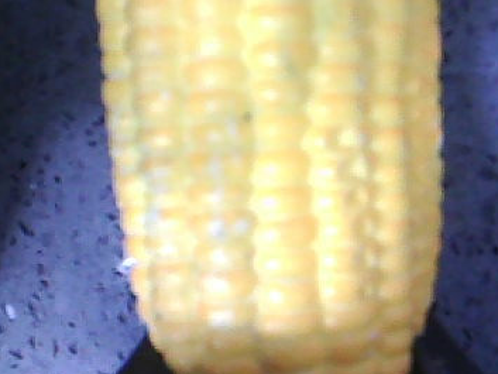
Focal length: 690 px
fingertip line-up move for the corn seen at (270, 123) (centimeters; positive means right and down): (-0.2, -4.8)
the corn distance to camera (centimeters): 7.9
